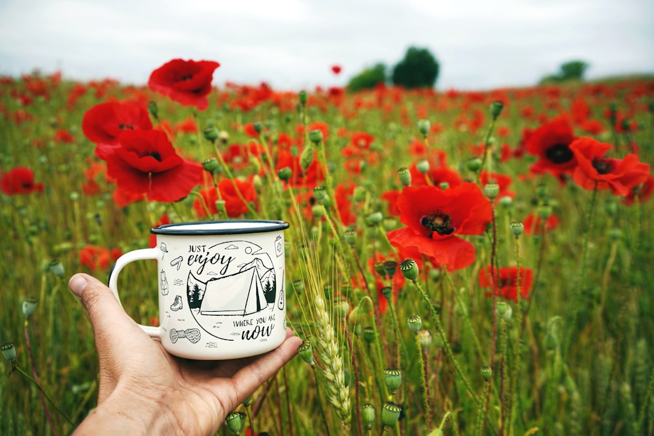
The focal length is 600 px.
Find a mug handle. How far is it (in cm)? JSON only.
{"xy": [120, 268], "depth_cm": 41.8}
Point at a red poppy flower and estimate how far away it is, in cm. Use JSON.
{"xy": [442, 221], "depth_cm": 45.1}
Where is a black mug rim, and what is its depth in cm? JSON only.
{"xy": [220, 231], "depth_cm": 38.0}
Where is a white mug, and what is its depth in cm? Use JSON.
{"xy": [216, 287], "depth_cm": 38.7}
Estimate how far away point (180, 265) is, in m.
0.391
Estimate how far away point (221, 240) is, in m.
0.384
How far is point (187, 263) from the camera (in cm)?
38.9
